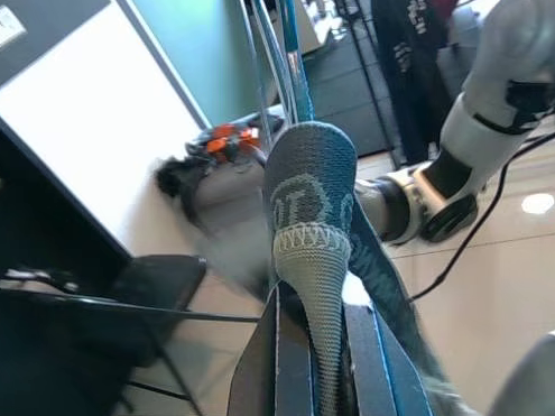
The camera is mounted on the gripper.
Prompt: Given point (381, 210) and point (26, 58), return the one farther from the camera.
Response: Point (26, 58) is deeper.

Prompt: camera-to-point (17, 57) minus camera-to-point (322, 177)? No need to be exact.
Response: 116 cm farther.

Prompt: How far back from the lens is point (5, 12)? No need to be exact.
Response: Close to 125 cm.

